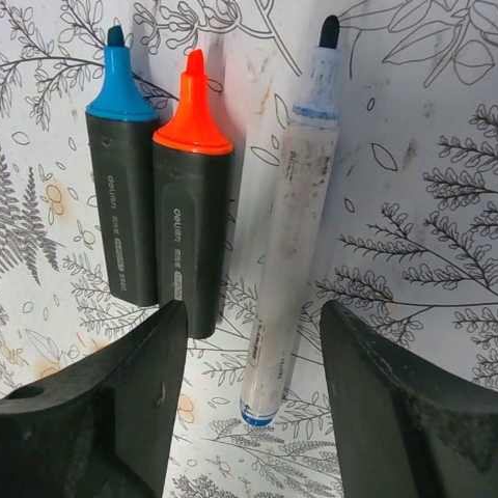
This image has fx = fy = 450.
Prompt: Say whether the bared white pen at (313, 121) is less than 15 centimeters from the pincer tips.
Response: yes

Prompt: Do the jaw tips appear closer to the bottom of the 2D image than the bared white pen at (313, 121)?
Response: Yes.

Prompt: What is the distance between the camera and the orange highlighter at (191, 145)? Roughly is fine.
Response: Maybe 13 centimeters.

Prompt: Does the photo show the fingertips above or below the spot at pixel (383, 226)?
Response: In the photo, the fingertips are below the spot at pixel (383, 226).

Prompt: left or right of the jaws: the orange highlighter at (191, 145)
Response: My answer: left.

